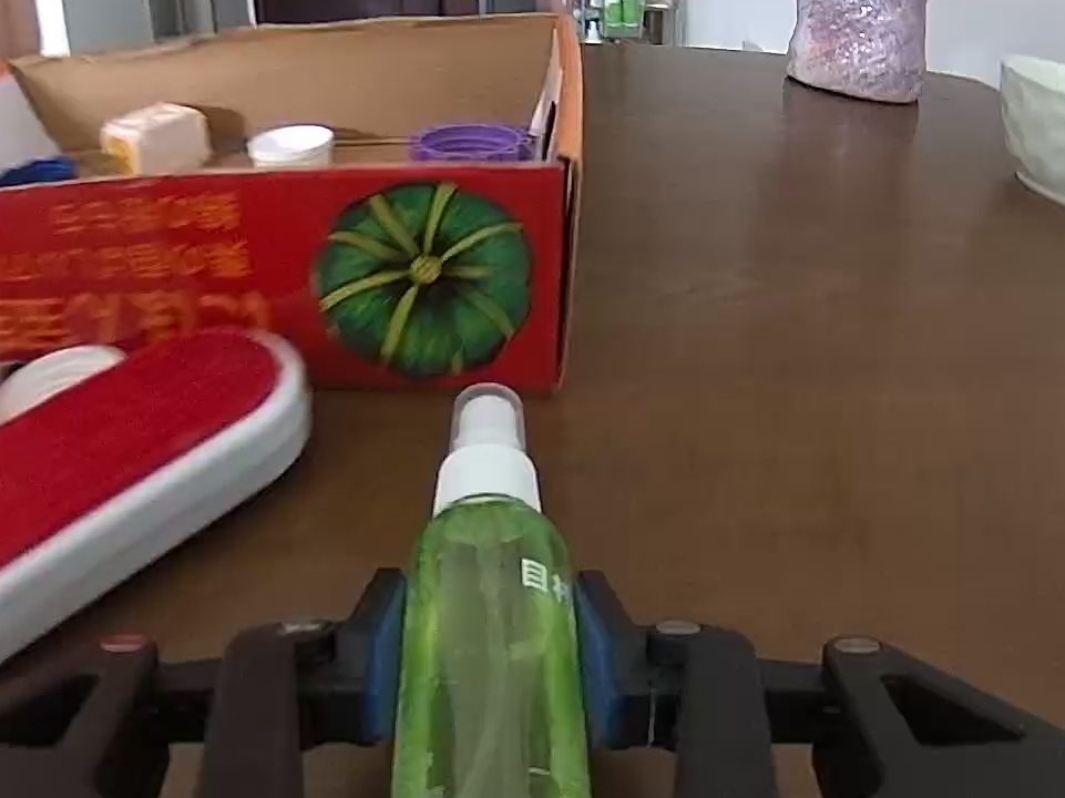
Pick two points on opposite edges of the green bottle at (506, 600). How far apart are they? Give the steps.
Real span ≈ 2.4 cm
Edge pixels: (407, 600), (571, 600)
Span in the image = 571 - 407 = 164 px
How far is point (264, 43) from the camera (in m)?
0.383
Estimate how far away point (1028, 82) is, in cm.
34.9
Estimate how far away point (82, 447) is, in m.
0.174
